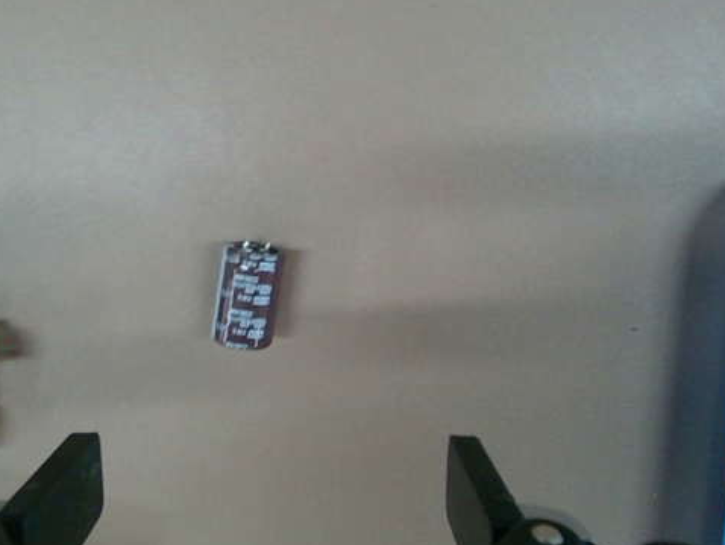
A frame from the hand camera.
End to end, the electrolytic capacitor at pixel (251,275) spans about 5 centimetres.
To fit around the electrolytic capacitor at pixel (251,275), the fingers should spread 3 centimetres.
